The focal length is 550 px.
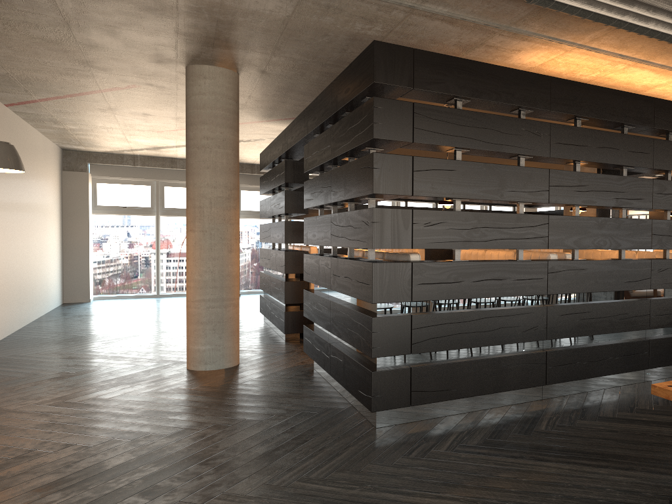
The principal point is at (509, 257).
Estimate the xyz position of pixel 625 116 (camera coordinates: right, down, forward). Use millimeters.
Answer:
(1060, -1294, 5009)

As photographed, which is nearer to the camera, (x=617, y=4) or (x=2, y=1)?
(x=617, y=4)

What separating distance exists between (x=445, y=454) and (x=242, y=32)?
3838 millimetres

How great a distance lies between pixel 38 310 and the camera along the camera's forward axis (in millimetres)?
9042

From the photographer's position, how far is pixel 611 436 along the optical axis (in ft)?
12.6

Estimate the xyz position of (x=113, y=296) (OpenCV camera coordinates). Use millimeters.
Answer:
(-8593, 856, 11852)

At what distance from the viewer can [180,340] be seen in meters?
7.18

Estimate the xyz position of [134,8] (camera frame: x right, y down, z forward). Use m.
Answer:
(-2.86, -1.90, 4.15)

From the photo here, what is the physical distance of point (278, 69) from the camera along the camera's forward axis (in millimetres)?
5609

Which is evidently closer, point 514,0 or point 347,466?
point 347,466

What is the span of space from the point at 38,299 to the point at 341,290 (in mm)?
7830

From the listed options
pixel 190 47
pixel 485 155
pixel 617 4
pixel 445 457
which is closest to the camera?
pixel 617 4

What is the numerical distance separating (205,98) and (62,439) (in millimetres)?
3371

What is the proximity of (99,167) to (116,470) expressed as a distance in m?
11.0

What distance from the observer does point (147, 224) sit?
40.0ft

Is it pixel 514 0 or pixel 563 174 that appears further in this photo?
pixel 563 174

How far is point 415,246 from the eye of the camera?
3987mm

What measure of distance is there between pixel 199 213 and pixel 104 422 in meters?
2.27

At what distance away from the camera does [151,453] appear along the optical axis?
3.44 m

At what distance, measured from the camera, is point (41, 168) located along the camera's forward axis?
9.30 metres

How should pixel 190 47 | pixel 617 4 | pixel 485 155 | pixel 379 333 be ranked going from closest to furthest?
pixel 617 4, pixel 379 333, pixel 485 155, pixel 190 47

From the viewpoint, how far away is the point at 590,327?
488 centimetres

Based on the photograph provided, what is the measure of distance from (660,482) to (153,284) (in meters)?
12.8
